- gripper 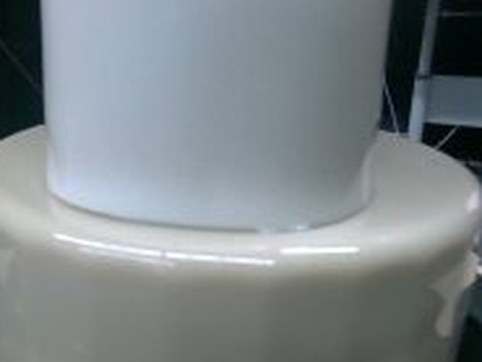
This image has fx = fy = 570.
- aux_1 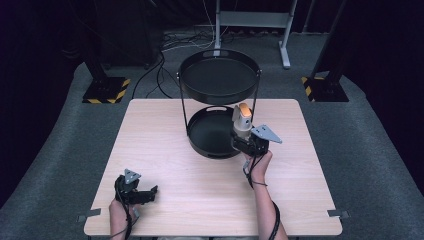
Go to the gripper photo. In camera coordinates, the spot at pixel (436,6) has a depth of 170 centimetres.
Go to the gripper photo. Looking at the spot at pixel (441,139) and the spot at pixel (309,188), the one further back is the spot at pixel (441,139).
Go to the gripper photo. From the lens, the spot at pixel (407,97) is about 186 centimetres away.
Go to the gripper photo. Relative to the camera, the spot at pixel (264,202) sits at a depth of 6 centimetres.
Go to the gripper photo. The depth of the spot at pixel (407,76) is 184 centimetres.
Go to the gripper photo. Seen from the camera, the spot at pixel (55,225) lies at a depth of 5 centimetres.
